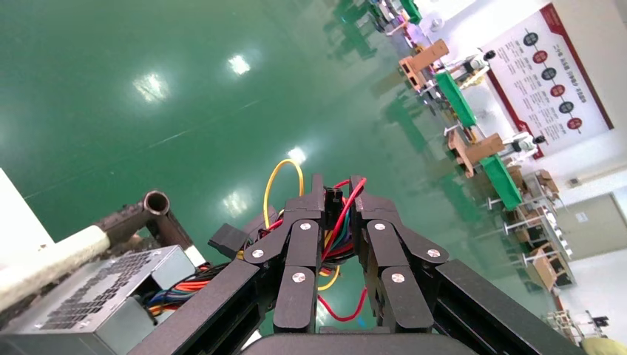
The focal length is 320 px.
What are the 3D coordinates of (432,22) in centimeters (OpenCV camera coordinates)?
(199.9, -272.1, 549.5)

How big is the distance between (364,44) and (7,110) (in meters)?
4.137

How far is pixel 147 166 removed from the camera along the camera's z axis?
51.53 inches

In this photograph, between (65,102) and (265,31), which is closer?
(65,102)

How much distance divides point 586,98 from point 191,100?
666.5 cm

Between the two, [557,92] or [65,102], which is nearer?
[65,102]

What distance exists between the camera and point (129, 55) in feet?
4.819

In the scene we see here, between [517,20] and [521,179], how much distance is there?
9.138 ft

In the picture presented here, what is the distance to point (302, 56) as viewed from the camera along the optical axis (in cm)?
281.6

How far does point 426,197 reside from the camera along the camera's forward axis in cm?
374.2

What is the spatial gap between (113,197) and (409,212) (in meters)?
2.590

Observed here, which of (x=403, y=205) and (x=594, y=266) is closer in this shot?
(x=403, y=205)

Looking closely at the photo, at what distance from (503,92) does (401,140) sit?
335.3 centimetres

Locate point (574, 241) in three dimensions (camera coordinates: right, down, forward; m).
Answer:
(4.978, 1.162, 6.147)

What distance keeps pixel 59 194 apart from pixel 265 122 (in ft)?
3.861

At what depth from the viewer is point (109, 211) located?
3.722ft

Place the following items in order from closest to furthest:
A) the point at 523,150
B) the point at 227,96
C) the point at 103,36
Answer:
the point at 103,36
the point at 227,96
the point at 523,150

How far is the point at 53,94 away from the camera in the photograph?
1.158 metres

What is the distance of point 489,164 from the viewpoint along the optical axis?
5340mm

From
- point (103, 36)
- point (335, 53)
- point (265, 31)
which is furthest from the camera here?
point (335, 53)

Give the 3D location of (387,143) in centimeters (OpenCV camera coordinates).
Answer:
(78.4, -41.3, 350.7)

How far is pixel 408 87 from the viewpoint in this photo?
5.249 meters

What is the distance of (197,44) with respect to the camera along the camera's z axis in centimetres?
184.5
